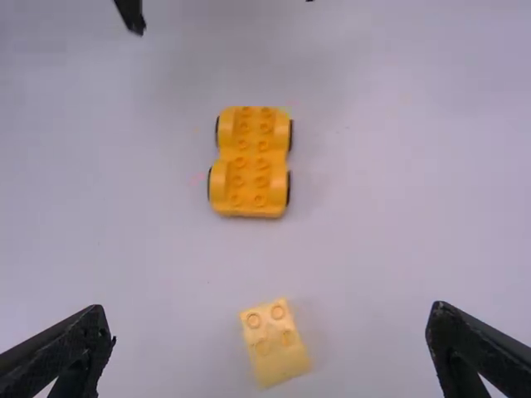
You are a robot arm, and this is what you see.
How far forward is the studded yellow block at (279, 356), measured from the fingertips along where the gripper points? 6.5cm.
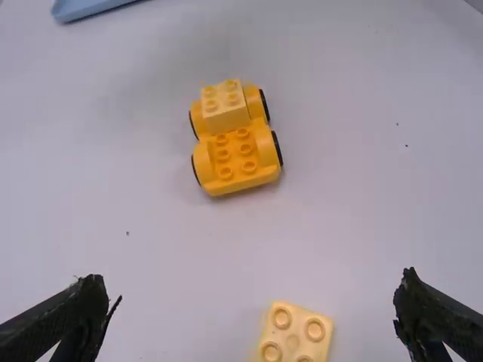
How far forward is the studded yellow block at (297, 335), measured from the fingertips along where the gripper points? 2.0cm.
